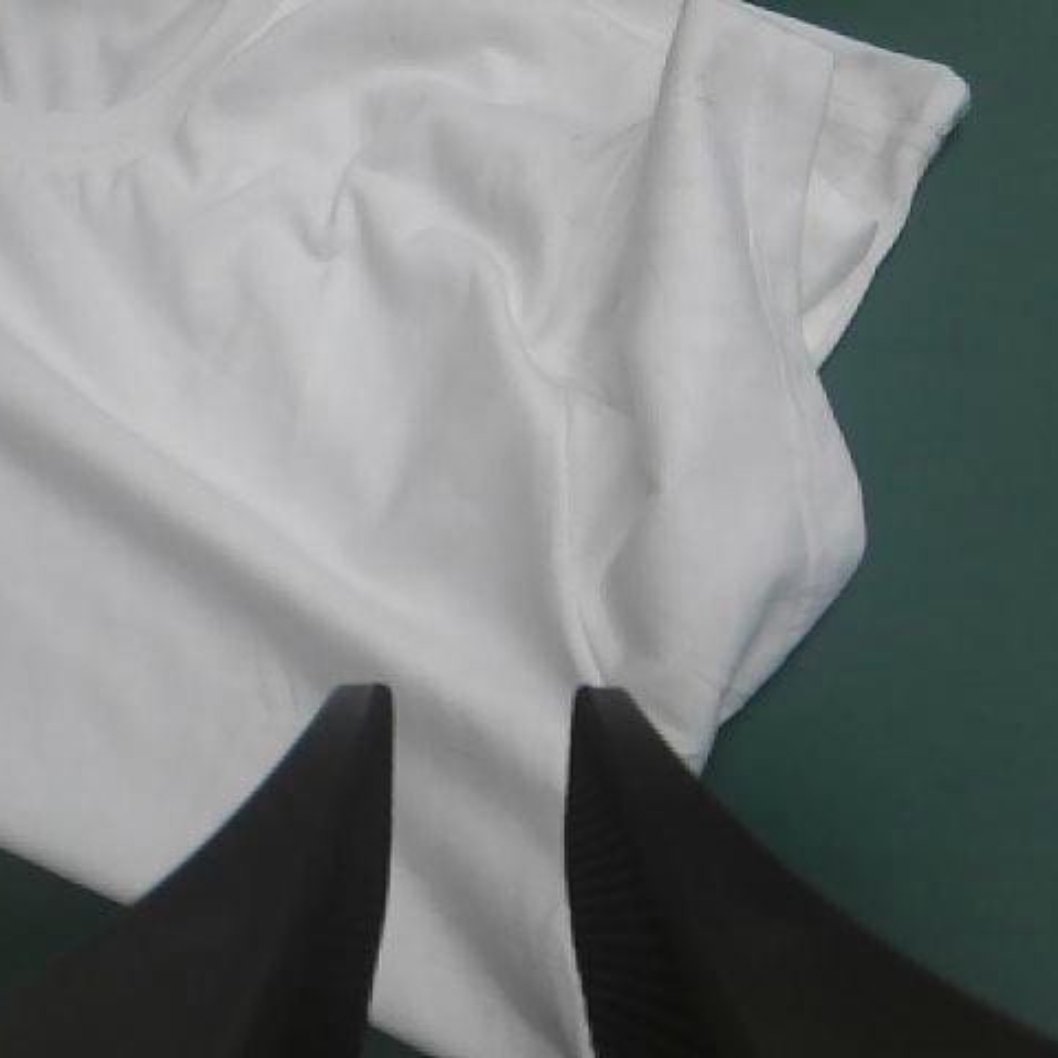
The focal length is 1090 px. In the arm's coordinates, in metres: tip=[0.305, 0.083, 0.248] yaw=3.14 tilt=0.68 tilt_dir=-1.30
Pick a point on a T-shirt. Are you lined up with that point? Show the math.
T-shirt: at (316, 331)
Where the gripper would land if lowered straight down: (604, 789)
Gap right in the image ≈ -0.085 m
Gap up in the image ≈ 0.133 m
Image right, in the arm's axes = (cos(yaw), sin(yaw)) = (cos(3.14), sin(3.14)) = (-1.000, 0.002)
Image up, in the arm's axes = (-sin(yaw), cos(yaw)) = (-0.002, -1.000)
Move = gap right · image right + gap up · image up = -0.085 · (-1.000, 0.002) + 0.133 · (-0.002, -1.000) = (0.085, -0.133) m
New position = tip + move = (0.305, 0.083) + (0.085, -0.133) = (0.390, -0.050) m
Distance to move = √(0.085² + (-0.133)²) = 0.158 m
Lined up (within 0.02 m)? 0.158 ≥ 0.02, so no
